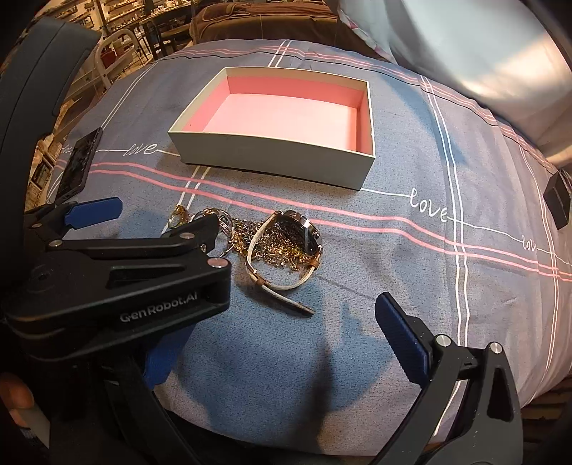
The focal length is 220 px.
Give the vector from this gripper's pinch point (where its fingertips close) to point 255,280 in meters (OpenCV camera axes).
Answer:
(-0.023, 0.000, 0.032)

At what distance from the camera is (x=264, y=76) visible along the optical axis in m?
0.25

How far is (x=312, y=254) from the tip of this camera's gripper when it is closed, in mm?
51

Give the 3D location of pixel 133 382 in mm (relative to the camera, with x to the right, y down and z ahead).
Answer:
(-45, 45, 41)

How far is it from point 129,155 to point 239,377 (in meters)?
0.30

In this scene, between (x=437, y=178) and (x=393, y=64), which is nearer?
(x=437, y=178)

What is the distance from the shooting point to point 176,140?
0.19m

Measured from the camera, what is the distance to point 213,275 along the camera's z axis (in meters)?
0.07

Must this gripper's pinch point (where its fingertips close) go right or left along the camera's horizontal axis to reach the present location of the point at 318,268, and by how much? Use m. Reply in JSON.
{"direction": "right", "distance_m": 0.027}

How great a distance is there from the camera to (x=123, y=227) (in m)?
0.19

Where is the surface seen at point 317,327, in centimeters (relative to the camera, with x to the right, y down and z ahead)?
(2.5, 7.4, 15.7)

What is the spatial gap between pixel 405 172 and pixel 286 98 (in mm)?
188

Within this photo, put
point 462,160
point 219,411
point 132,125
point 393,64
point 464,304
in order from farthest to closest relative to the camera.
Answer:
point 393,64 → point 132,125 → point 462,160 → point 464,304 → point 219,411

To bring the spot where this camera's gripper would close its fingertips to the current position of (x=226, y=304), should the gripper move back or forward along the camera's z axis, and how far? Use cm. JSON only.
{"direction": "back", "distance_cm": 5.4}

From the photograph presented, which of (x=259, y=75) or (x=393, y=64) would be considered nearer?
(x=259, y=75)

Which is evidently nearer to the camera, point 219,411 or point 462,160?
point 219,411

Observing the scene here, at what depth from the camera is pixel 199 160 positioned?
21.7 centimetres

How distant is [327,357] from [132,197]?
0.836 feet

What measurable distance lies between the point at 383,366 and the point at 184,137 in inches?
10.71

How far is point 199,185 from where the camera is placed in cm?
21.3

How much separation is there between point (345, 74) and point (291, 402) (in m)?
0.45

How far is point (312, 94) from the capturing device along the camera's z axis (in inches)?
10.32

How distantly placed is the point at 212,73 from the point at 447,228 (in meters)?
0.44

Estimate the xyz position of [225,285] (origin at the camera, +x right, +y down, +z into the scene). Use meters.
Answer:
(-0.021, 0.019, 0.072)

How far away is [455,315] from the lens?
0.16 meters

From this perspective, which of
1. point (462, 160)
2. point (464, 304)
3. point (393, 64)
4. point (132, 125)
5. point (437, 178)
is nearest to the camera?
point (464, 304)

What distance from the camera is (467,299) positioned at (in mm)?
167
